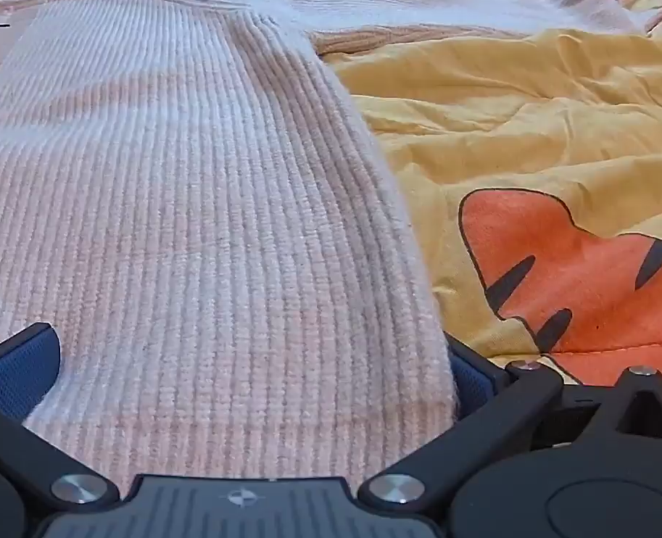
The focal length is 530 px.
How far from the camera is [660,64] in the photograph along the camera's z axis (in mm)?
295

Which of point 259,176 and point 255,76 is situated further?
point 255,76

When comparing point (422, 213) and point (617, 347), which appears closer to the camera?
point (617, 347)

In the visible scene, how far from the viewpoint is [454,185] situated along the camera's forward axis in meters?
0.204

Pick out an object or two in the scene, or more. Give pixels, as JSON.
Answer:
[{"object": "yellow quilt", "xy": [573, 96]}]

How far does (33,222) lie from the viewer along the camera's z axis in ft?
0.562

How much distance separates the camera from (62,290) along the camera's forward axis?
152mm

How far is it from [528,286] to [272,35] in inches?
7.48

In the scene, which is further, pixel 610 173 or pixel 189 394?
pixel 610 173

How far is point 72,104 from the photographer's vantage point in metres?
0.239

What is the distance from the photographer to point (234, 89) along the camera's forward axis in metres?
0.250

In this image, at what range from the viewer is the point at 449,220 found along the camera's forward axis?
0.187m

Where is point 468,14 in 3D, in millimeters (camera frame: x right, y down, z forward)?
(106, -180, 355)

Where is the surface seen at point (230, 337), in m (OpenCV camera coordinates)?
(-0.027, 0.019, 0.143)

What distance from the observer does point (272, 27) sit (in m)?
0.276

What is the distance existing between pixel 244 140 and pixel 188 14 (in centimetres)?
18.2

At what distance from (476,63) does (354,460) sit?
23.7 cm

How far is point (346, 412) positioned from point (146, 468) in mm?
48
